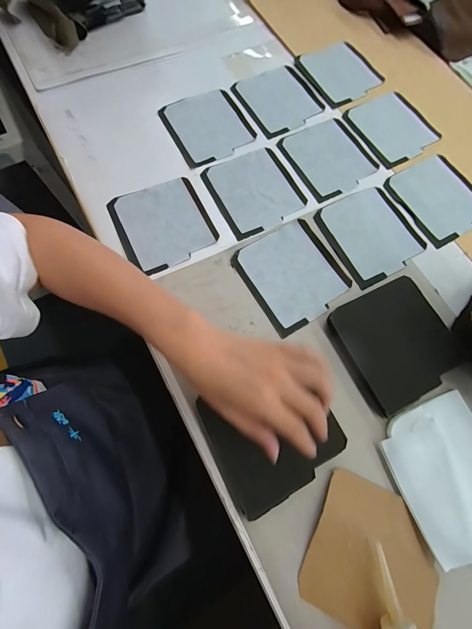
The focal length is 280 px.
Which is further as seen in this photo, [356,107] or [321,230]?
[356,107]

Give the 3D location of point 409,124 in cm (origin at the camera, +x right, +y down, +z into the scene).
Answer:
(29.0, -31.8, 46.9)

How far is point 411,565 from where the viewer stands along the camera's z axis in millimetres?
283

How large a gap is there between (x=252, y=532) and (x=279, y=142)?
1.762 feet

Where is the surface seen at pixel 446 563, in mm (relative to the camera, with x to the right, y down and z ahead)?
(209, 247, 278)

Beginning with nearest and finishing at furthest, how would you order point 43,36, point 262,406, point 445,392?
point 262,406
point 445,392
point 43,36

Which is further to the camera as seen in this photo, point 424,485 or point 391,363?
point 391,363

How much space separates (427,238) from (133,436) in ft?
1.719

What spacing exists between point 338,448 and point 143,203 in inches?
16.10

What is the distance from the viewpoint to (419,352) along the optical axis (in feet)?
1.169

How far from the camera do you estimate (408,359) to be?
353mm

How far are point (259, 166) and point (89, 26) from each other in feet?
1.303

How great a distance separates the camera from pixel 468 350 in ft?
1.158

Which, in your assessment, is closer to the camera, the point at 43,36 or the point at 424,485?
the point at 424,485

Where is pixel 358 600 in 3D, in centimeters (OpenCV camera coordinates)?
(12.0, 28.1, 27.6)

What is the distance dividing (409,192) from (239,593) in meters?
1.099

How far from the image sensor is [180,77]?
52.9 centimetres

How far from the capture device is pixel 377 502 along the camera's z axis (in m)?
0.305

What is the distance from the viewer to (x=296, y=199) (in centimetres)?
42.4

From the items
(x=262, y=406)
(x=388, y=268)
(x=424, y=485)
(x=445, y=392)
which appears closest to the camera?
(x=262, y=406)

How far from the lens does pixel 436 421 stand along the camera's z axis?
324 mm

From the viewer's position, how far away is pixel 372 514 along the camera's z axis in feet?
0.980

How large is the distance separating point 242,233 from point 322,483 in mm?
327
